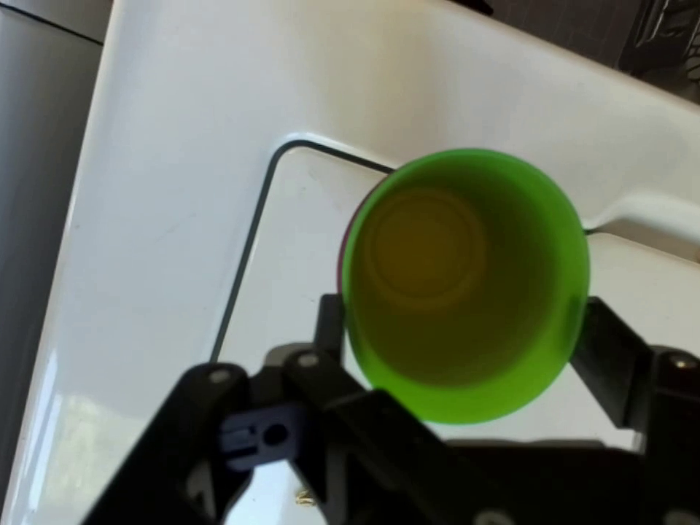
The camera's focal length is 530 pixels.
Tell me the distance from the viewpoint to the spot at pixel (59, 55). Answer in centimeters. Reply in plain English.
The camera is separated from the spot at pixel (59, 55) by 33.5cm.
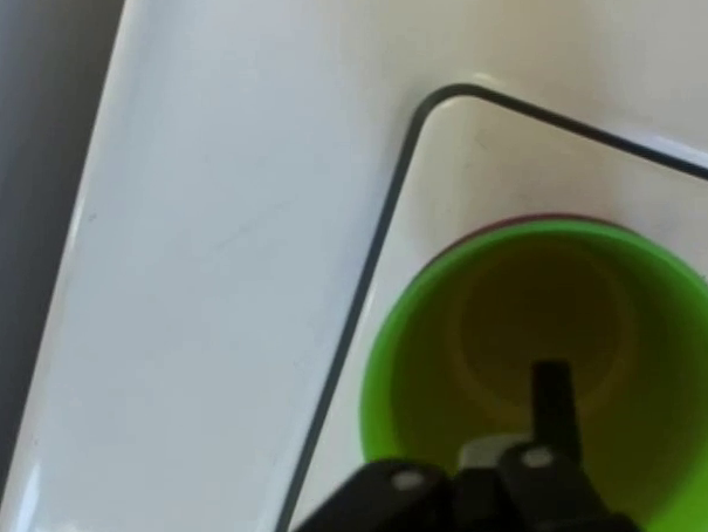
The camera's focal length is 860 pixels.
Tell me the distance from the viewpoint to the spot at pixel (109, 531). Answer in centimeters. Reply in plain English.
The camera is separated from the spot at pixel (109, 531) by 28.8cm.
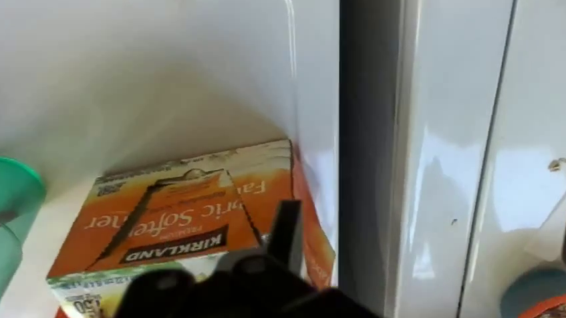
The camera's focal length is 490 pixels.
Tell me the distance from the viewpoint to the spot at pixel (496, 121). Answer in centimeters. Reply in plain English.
The camera is separated from the spot at pixel (496, 121) by 45.2cm.
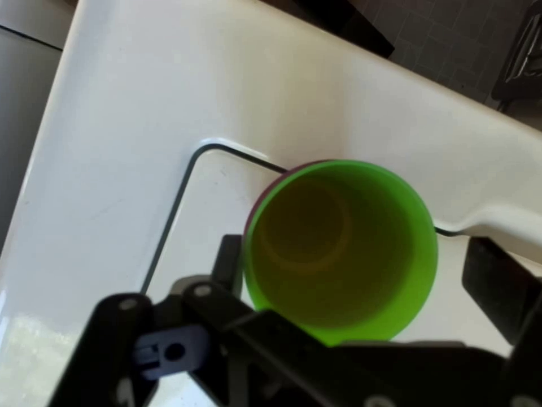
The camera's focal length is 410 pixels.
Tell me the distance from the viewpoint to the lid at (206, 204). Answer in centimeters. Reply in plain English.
The camera is separated from the lid at (206, 204) by 25.8cm.
